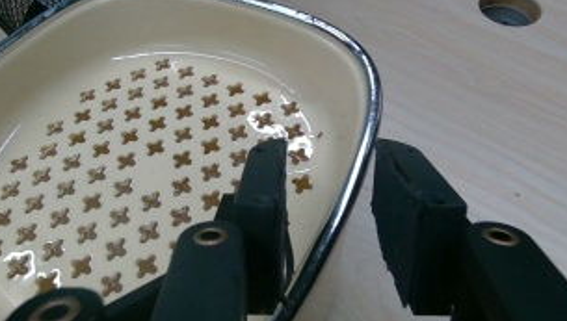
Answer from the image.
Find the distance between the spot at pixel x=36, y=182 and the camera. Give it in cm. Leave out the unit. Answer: 18.8
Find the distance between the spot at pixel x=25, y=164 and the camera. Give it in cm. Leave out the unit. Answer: 19.2
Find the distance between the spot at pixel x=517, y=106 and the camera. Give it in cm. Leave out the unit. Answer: 27.4
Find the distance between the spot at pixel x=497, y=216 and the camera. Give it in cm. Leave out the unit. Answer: 23.4
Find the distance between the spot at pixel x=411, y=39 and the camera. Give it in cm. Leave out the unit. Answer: 31.8
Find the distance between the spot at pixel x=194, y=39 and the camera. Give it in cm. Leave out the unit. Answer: 21.0
